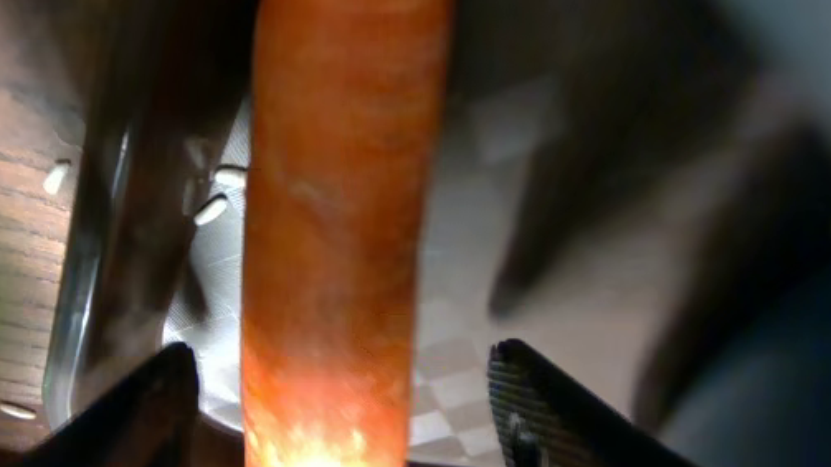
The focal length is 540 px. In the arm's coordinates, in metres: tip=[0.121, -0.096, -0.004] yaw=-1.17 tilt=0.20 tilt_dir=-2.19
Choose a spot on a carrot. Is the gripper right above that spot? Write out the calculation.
Carrot: at (357, 4)
Where the gripper would land: (335, 334)
Error right in the picture ≈ 0.001 m
Error up in the picture ≈ 0.066 m
Picture right, in the arm's axes = (cos(yaw), sin(yaw)) = (cos(-1.17), sin(-1.17)) = (0.390, -0.921)
Picture up, in the arm's axes = (-sin(yaw), cos(yaw)) = (0.921, 0.390)
Move = error right · picture right + error up · picture up = 0.001 · (0.390, -0.921) + 0.066 · (0.921, 0.390) = (0.061, 0.025) m
Goal = tip + move = (0.121, -0.096) + (0.061, 0.025) = (0.182, -0.071) m
Length of the move = √(0.061² + 0.025²) = 0.066 m
Lined up (within 0.02 m)? 0.066 ≥ 0.02, so no
